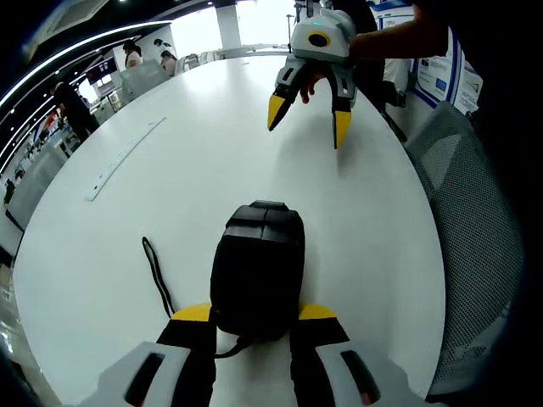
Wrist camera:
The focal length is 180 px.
What distance is there between the tape measure at (256, 271) and point (211, 121)?
35.3 centimeters.
From the camera's viewpoint, is point (360, 253) closer in than point (152, 174)? Write 1 for yes and 0 for no.
1
How far is the tape measure at (256, 271) from where the picture was taken?
7.4 centimeters.
Let me know the depth of point (324, 245).
16.9 centimeters.
In terms of distance to the camera, which is greater: point (142, 326) or point (211, 121)?
Point (211, 121).
camera to point (400, 119) distance pls
160.3 centimeters.
I'd like the distance from the camera to point (394, 202).
19.3 centimeters.
What is the direct line distance between point (142, 326) and point (400, 119)?
283.1 centimeters.
